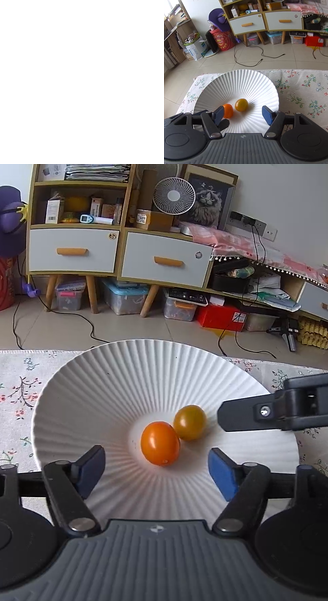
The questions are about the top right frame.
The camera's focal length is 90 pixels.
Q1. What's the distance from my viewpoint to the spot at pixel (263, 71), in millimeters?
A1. 275mm.

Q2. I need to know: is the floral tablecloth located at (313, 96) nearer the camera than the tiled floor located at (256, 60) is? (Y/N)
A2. Y.

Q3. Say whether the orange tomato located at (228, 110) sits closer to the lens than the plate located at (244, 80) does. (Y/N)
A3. Y.

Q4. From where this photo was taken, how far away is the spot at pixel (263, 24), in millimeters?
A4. 794mm.

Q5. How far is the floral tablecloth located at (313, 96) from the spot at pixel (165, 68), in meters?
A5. 2.448m.

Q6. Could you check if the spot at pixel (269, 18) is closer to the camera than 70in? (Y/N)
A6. Y.

